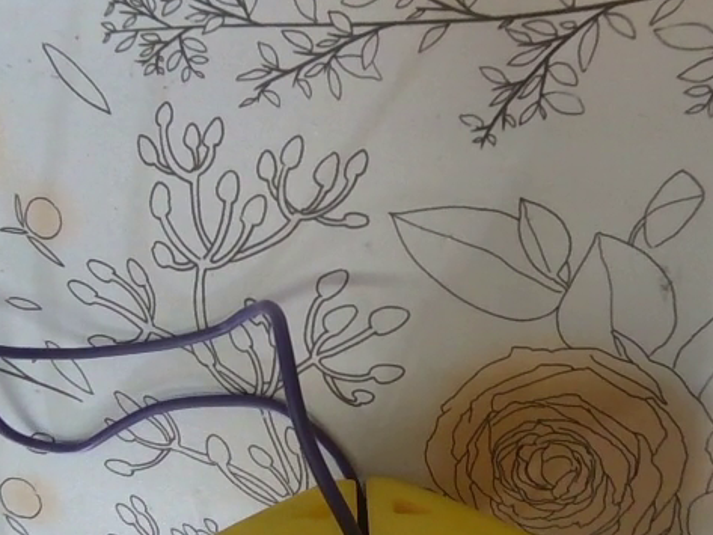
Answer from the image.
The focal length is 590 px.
farther target (the spot at pixel (85, 341), the spot at pixel (306, 534)):
the spot at pixel (85, 341)
the spot at pixel (91, 231) depth value:
0.09 m
the spot at pixel (710, 151) distance to camera:
0.07 m
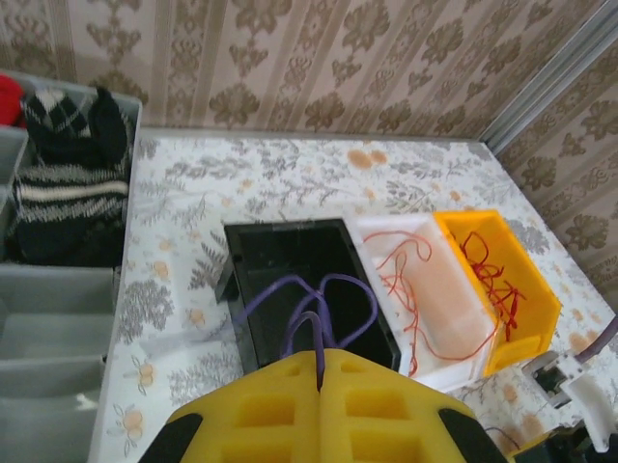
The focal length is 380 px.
farther target (the spot at pixel (214, 52), the spot at pixel (396, 367)):
the spot at pixel (214, 52)
the spot at pixel (119, 179) depth value:
0.31 m
the spot at pixel (162, 313) distance to camera:
0.33 m
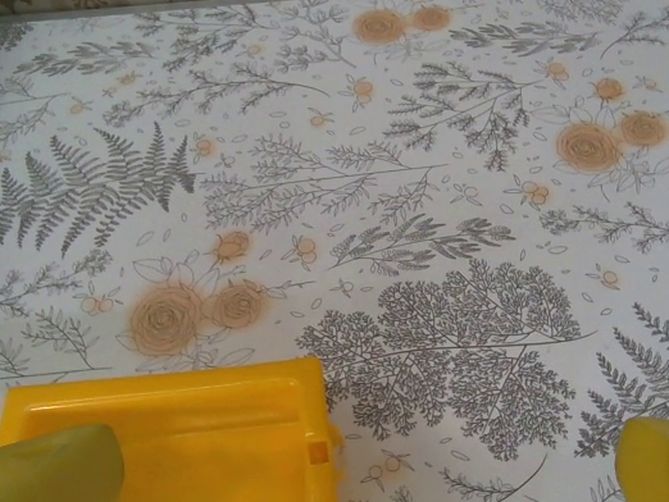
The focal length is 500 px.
farther target (the spot at pixel (606, 91), the spot at pixel (401, 483)):
the spot at pixel (606, 91)
the spot at pixel (382, 479) depth value:
0.24 m
the spot at pixel (399, 393) distance to camera:
0.26 m
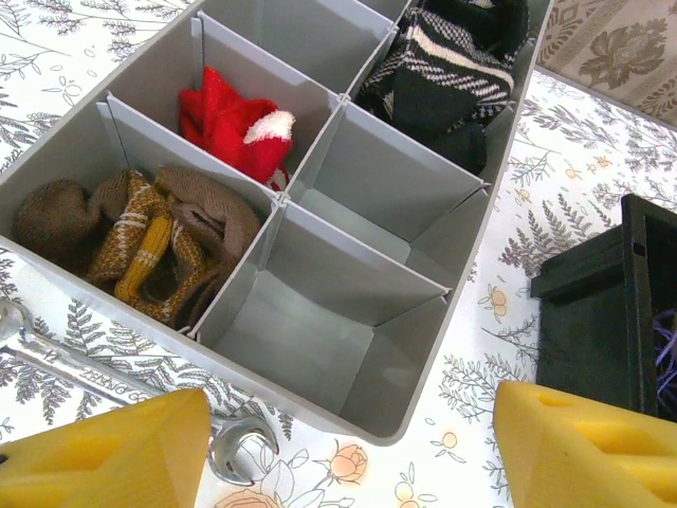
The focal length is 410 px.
farther target (the spot at pixel (263, 72), the spot at pixel (623, 112)):
the spot at pixel (623, 112)
the spot at pixel (6, 156) depth value:
0.21 m
the spot at pixel (167, 413) distance to camera:
0.08 m
